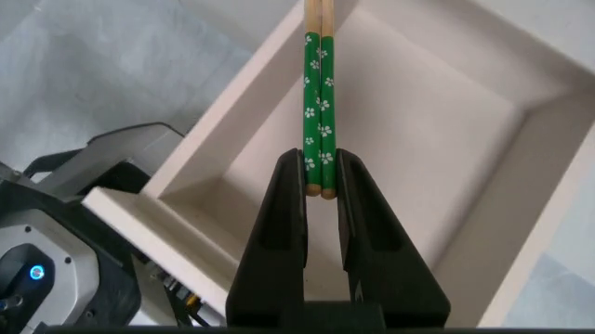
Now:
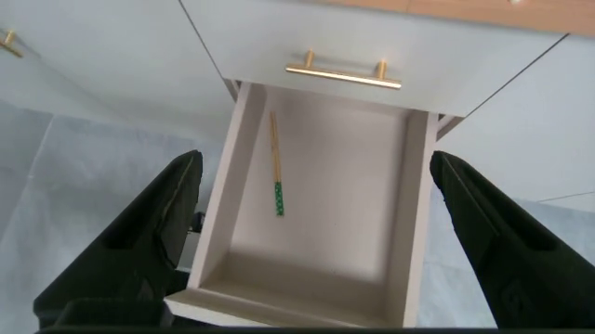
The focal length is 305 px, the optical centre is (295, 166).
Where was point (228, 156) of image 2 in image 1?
[280, 41]
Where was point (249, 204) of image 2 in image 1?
[272, 130]
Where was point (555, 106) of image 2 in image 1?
out of view
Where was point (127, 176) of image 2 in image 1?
[143, 56]
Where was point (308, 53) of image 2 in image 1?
out of view
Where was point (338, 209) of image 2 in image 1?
[382, 187]
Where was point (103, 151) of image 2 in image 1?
[129, 17]
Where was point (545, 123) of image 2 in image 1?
out of view
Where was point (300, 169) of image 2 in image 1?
[356, 117]
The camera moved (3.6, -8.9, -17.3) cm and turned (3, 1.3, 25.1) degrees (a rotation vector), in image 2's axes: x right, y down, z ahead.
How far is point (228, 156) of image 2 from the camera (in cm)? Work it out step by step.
Match in image 1: (280, 41)
Lens distortion: small
Corrected for the turn = (280, 41) rotated by (-3, -1.3, -25.1) degrees = (226, 78)
Disparity in y = 78 - 156 = -78 px
Pixels from centre = 78 - 166 = -88 px
Depth = (focal length * move down - pixels from centre * move ahead) / disparity = (305 * (-8.9) - (-88) * (-17.3)) / (-78) = (-2714.5 - 1522.4) / (-78) = -4236.9 / (-78) = 54.3 cm
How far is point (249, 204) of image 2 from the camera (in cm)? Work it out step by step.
Match in image 1: (272, 130)
Lens distortion: small
Corrected for the turn = (272, 130) rotated by (-3, -1.3, -25.1) degrees = (256, 160)
Disparity in y = 160 - 204 = -44 px
Pixels from centre = 160 - 166 = -6 px
Depth = (focal length * move down - pixels from centre * move ahead) / disparity = (305 * (-8.9) - (-6) * (-17.3)) / (-44) = (-2714.5 - 103.8) / (-44) = -2818.3 / (-44) = 64.1 cm
